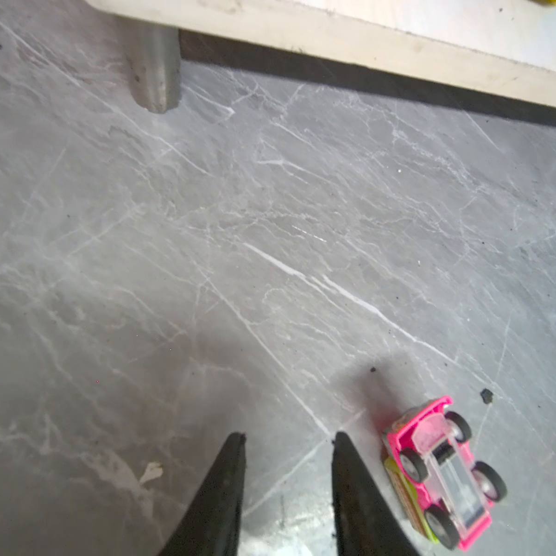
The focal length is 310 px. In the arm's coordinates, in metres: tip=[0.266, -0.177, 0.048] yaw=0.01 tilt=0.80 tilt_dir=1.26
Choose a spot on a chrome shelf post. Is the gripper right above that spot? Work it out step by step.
Chrome shelf post: pixel (153, 72)
Where the gripper would land: (257, 429)
Gap right in the picture ≈ -0.052 m
Gap up in the picture ≈ 0.132 m
Picture right, in the arm's axes = (cos(yaw), sin(yaw)) = (cos(0.01), sin(0.01)) = (1.000, 0.010)
Picture up, in the arm's axes = (-sin(yaw), cos(yaw)) = (-0.010, 1.000)
Move = gap right × picture right + gap up × picture up = -0.052 × (1.000, 0.010) + 0.132 × (-0.010, 1.000) = (-0.053, 0.131) m
Target = tip + move = (0.266, -0.177) + (-0.053, 0.131) = (0.213, -0.046) m
Distance to move = √((-0.053)² + 0.131²) = 0.141 m
Lined up (within 0.02 m)? 0.141 ≥ 0.02, so no
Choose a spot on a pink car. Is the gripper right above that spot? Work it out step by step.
Pink car: pixel (440, 474)
Where the gripper would land: (257, 429)
Gap right in the picture ≈ 0.062 m
Gap up in the picture ≈ -0.013 m
Picture right, in the arm's axes = (cos(yaw), sin(yaw)) = (cos(0.01), sin(0.01)) = (1.000, 0.010)
Picture up, in the arm's axes = (-sin(yaw), cos(yaw)) = (-0.010, 1.000)
Move = gap right × picture right + gap up × picture up = 0.062 × (1.000, 0.010) + (-0.013) × (-0.010, 1.000) = (0.062, -0.012) m
Target = tip + move = (0.266, -0.177) + (0.062, -0.012) = (0.328, -0.189) m
Distance to move = √(0.062² + (-0.012)²) = 0.063 m
Lined up (within 0.02 m)? 0.063 ≥ 0.02, so no
